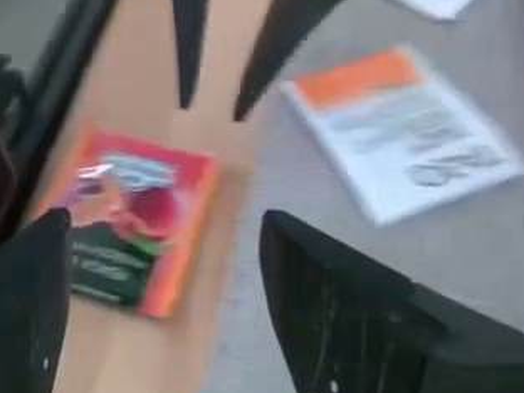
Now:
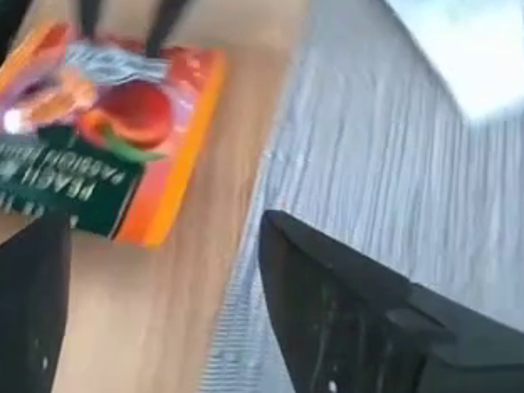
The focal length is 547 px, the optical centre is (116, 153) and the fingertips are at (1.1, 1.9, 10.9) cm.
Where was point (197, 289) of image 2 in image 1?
[195, 344]
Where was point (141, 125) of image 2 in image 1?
[157, 223]
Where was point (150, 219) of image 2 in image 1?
[162, 296]
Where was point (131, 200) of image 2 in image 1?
[150, 283]
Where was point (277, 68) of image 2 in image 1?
[243, 181]
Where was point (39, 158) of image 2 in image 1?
[87, 250]
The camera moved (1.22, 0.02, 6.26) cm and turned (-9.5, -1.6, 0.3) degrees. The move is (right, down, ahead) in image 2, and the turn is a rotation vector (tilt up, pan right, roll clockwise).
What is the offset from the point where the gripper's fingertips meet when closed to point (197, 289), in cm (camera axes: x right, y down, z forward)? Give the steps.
Match in image 1: (195, 344)
Lens distortion: small
Without the rotation = (195, 344) rotated by (9.5, 1.6, -0.3) degrees = (208, 247)
Disparity in y = 247 - 289 = -42 px
Pixels from centre = 247 - 153 = 94 px
Depth = (focal length × move down - pixels from centre × move ahead) / disparity = (547 × 0.02 - 94 × 6.26) / (-42) = (10.94 - 588.44) / (-42) = -577.5 / (-42) = 13.8 cm
Right of the camera = (x - centre x) × depth / focal length = (197 - 116) × 13.8 / 547 = 2.0 cm
Down from the camera = (y - centre y) × depth / focal length = (289 - 153) × 13.8 / 547 = 3.4 cm
Offset = (right, down, depth) - fingertips = (2.0, 3.4, 13.8) - (1.1, 1.9, 10.9) = (0.9, 1.5, 2.9) cm
Would the fingertips close on that exact spot? no
